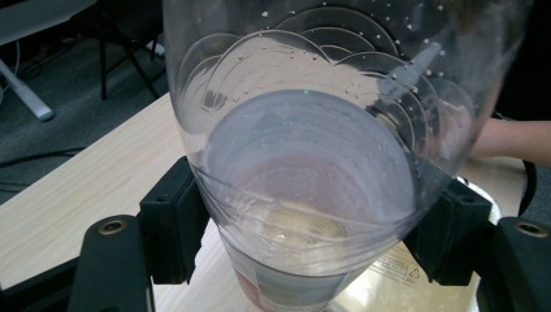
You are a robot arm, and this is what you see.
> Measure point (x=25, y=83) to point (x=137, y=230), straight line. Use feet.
6.8
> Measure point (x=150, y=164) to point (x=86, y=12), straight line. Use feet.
4.0
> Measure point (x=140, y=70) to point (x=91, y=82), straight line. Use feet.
1.9
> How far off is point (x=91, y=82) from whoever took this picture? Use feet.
5.3
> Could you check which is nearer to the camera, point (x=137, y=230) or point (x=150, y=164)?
point (x=137, y=230)
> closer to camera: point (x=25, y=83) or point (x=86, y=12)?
point (x=86, y=12)
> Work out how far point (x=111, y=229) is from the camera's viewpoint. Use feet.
0.2
